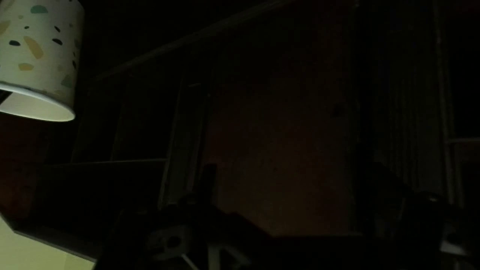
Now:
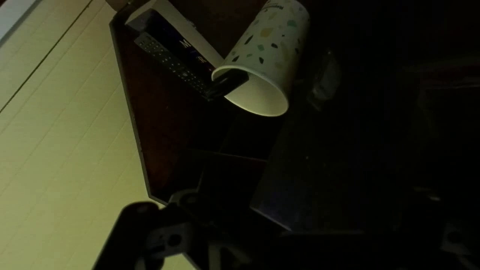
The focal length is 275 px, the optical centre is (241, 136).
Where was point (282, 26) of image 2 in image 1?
[24, 15]
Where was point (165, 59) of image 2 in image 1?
out of view
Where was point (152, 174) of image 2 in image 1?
[6, 207]
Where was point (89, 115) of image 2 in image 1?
out of view
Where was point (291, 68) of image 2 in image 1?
[53, 65]
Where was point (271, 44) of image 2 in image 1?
[9, 42]
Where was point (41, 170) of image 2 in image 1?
out of view
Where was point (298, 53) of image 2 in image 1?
[62, 44]
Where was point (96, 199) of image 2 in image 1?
out of view
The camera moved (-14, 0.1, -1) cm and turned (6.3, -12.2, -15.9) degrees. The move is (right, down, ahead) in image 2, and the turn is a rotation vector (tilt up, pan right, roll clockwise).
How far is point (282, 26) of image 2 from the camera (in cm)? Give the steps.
Same point in image 1: (24, 15)
Lens distortion: small
With the camera's turn undone = (24, 15) rotated by (-6.3, 12.2, 15.9) degrees = (142, 22)
Disparity in x = 142 - 282 = -140 px
Pixels from centre = 142 - 241 = -99 px
Depth = (focal length * move right - pixels from centre * move ahead) / disparity = (275 * (-14) - (-99) * (-1)) / (-140) = (-3850 - 99) / (-140) = -3949 / (-140) = 28.2 cm
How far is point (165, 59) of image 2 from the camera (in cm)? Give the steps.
Same point in image 1: out of view, so can't triangulate
Depth: about 43.5 cm
